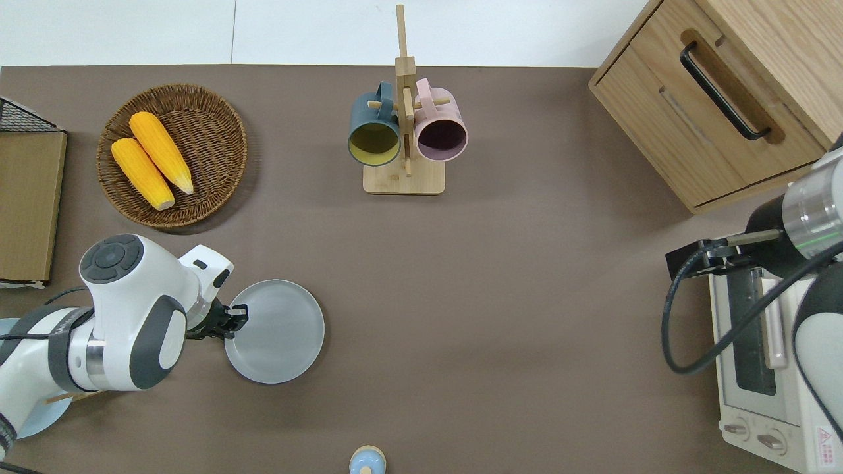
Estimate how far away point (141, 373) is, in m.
0.510
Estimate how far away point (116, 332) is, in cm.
50.2
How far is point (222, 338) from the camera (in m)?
0.820
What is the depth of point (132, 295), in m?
0.512
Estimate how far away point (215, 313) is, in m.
0.699
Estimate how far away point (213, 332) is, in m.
0.782
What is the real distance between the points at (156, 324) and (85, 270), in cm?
9.3
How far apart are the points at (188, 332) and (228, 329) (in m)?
0.109
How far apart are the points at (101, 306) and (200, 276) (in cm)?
15.9
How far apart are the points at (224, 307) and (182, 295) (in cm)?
14.5
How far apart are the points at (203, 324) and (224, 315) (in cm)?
4.9
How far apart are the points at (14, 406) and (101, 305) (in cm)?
12.8
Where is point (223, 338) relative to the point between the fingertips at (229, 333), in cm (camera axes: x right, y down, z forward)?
-0.3, 0.4, -1.9
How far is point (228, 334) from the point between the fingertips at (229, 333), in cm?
3.1
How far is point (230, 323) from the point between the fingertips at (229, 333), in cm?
5.6
